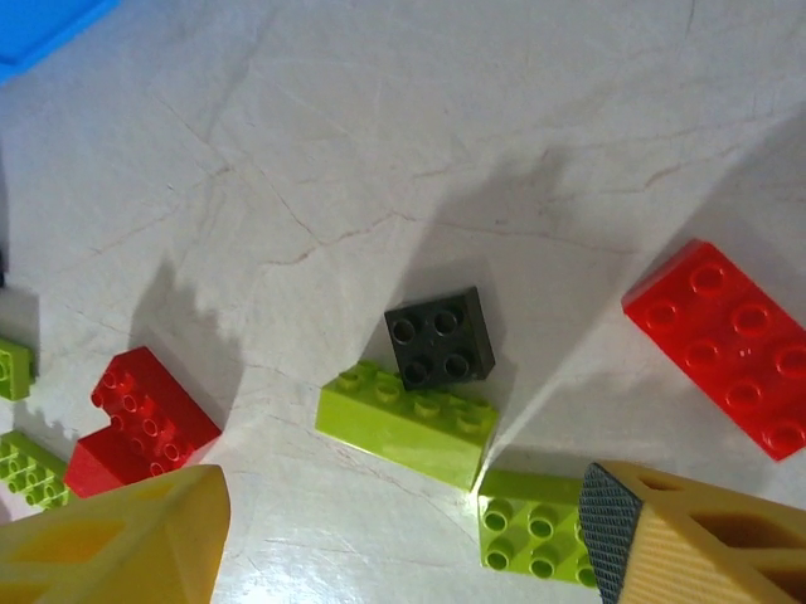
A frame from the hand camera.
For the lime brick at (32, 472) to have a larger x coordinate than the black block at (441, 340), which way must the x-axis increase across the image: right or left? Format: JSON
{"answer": "left"}
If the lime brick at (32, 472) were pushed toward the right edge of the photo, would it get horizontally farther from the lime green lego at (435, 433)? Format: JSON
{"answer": "no"}
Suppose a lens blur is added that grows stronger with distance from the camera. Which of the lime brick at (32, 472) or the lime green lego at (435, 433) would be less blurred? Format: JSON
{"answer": "the lime green lego"}
